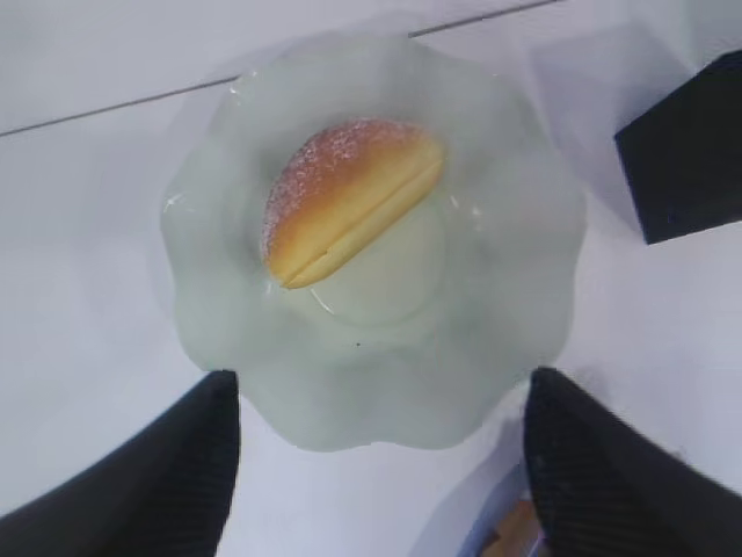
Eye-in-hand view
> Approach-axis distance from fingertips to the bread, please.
around 0.186 m
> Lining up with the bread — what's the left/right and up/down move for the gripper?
left: 0.010 m and up: 0.009 m
